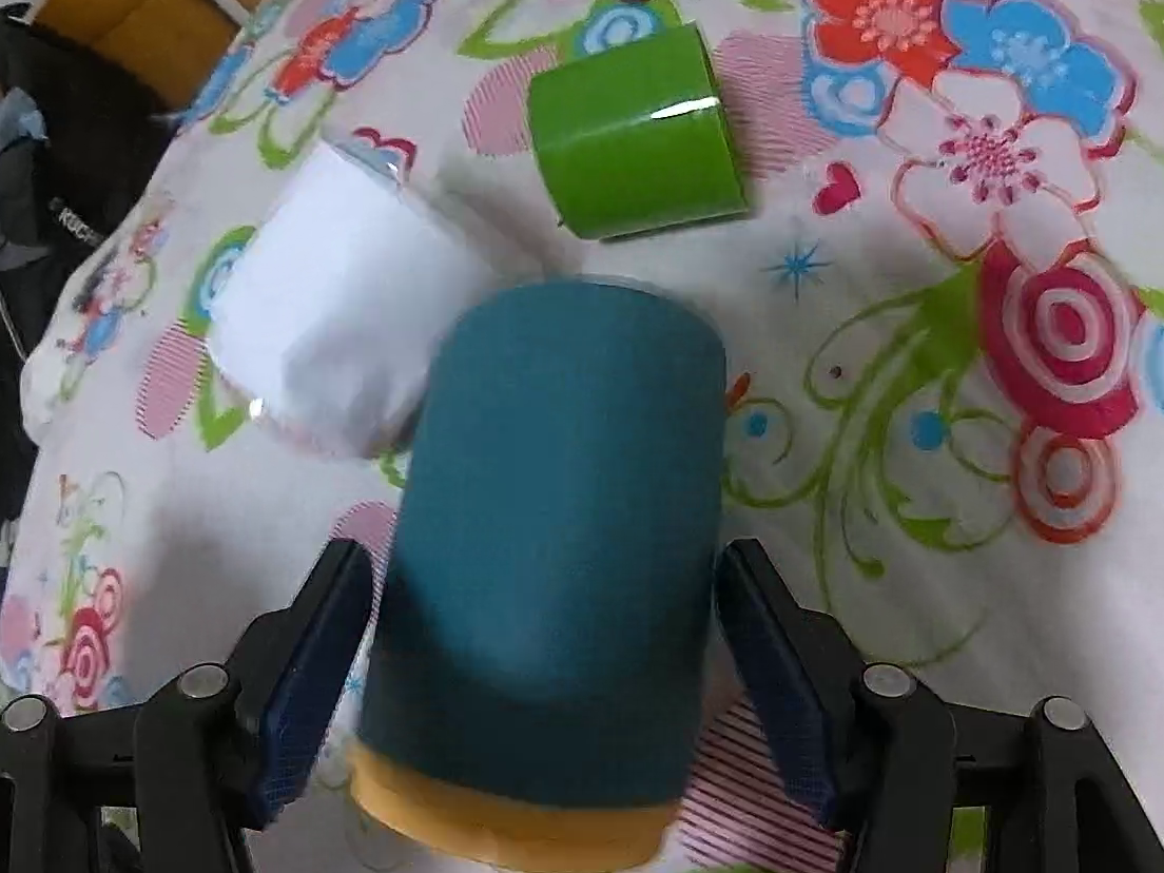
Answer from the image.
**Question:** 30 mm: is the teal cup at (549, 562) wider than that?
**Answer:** Yes

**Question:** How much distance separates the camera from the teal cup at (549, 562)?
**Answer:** The camera sees the teal cup at (549, 562) at a depth of 9.6 cm.

